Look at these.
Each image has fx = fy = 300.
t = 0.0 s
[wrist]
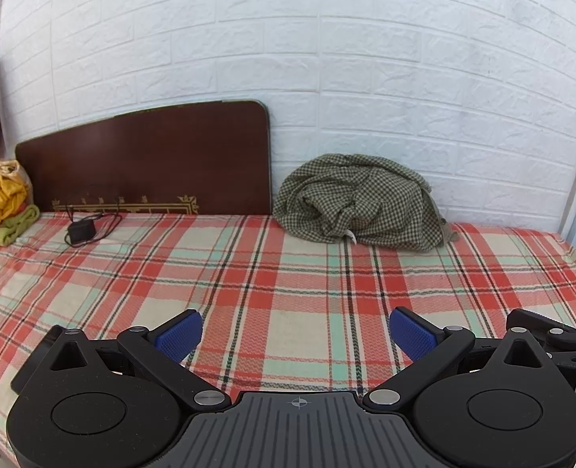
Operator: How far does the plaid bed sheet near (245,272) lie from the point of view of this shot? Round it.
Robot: roughly 47 centimetres
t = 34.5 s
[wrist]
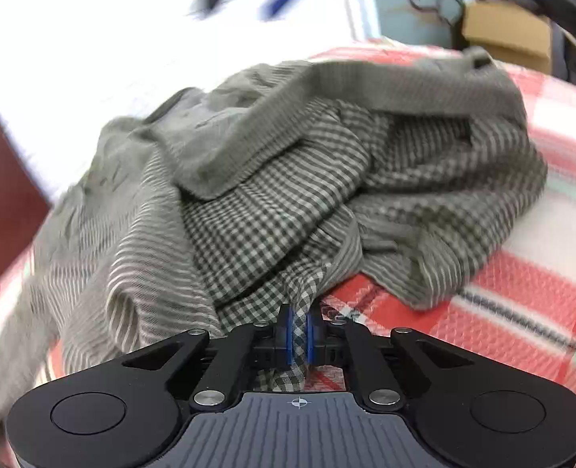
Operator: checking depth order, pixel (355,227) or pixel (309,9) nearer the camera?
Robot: pixel (355,227)
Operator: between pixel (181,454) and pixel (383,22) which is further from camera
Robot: pixel (383,22)
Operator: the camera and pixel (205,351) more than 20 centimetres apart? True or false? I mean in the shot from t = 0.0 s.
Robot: true
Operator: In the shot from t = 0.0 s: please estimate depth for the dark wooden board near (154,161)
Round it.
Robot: roughly 61 centimetres
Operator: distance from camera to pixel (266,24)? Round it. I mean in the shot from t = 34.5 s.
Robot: roughly 53 centimetres
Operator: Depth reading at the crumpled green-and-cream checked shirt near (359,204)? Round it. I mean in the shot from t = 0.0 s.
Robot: roughly 48 centimetres
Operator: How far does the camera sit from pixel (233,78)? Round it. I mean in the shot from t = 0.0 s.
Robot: roughly 52 centimetres
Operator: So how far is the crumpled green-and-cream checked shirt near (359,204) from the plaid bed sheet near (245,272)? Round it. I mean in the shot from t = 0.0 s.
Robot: roughly 21 centimetres
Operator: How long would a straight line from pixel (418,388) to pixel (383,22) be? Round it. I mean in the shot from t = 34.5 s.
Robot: roughly 94 centimetres
